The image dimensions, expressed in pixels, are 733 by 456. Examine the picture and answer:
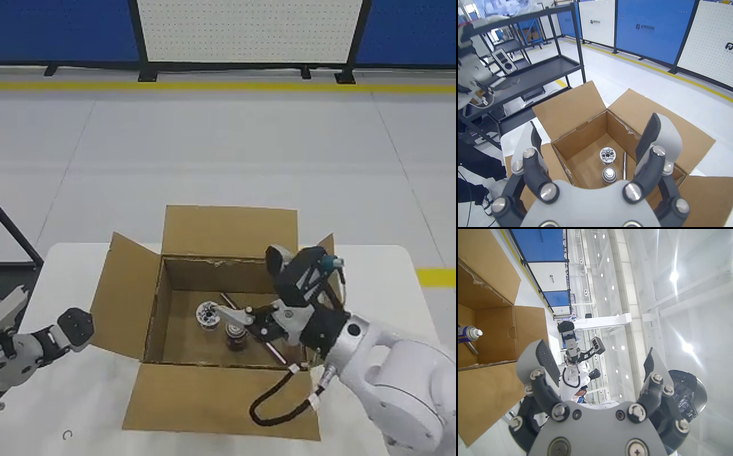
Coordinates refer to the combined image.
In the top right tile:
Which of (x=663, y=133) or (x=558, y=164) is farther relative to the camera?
(x=558, y=164)

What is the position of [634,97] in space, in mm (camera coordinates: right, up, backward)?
(140, 54, -413)

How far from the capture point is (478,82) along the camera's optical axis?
9.07 inches

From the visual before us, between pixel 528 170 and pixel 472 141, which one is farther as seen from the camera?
pixel 472 141

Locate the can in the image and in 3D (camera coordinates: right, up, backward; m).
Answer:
[609,174], at (0.039, -0.176, -0.328)

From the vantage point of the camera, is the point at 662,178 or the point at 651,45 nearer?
the point at 662,178

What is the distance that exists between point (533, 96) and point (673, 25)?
230.0cm

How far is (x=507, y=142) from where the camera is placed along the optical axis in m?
0.555

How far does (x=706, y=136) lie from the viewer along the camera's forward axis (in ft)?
0.927

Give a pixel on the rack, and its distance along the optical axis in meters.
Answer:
(542, 69), 0.799 meters

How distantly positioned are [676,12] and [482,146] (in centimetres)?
296.4

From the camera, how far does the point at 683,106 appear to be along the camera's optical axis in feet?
4.582

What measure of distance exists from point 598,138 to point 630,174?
0.184m

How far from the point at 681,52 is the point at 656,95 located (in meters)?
0.793

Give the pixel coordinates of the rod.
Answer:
[624,164]

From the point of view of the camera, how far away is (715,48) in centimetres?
126.3

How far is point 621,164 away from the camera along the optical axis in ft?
1.438

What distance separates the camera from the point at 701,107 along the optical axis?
53.48 inches

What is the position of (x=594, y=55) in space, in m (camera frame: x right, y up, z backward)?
(-0.032, 1.377, -2.687)

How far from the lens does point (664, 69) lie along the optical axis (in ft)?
6.552
